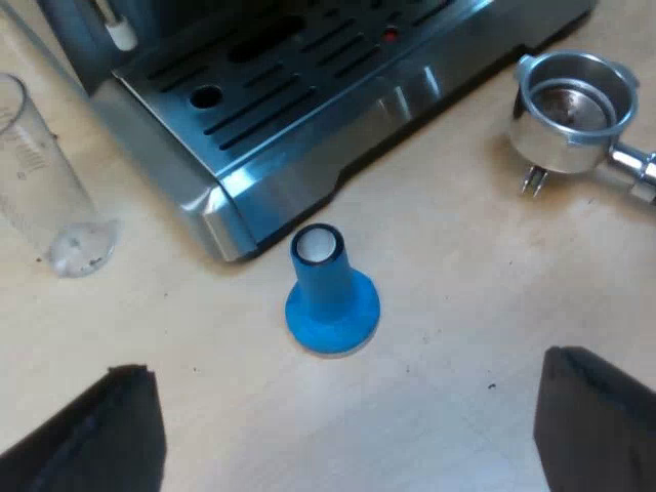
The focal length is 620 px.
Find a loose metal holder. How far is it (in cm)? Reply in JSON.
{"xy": [574, 107], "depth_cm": 34.1}
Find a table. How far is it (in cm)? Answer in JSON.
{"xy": [461, 308], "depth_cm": 33.3}
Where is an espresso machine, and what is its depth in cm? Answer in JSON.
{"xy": [309, 101], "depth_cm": 35.0}
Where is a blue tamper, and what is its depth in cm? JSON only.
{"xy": [329, 297], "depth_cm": 29.7}
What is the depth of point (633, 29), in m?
0.43
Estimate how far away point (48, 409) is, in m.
0.33
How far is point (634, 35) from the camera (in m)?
0.43
